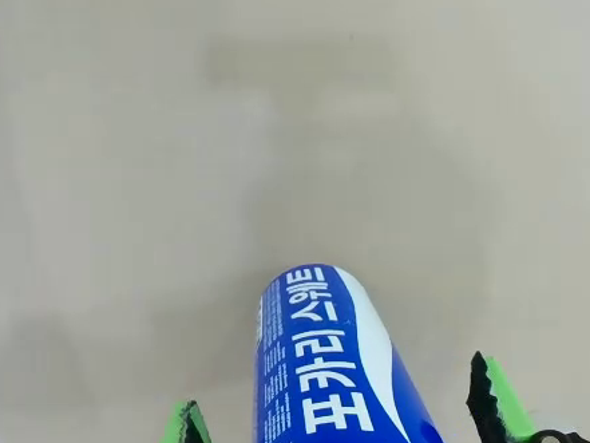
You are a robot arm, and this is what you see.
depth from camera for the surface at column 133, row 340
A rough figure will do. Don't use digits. Two hundred sixteen millimetres
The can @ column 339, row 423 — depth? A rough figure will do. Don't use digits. One hundred three millimetres
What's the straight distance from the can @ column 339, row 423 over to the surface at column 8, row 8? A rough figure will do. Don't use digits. Two hundred fourteen millimetres
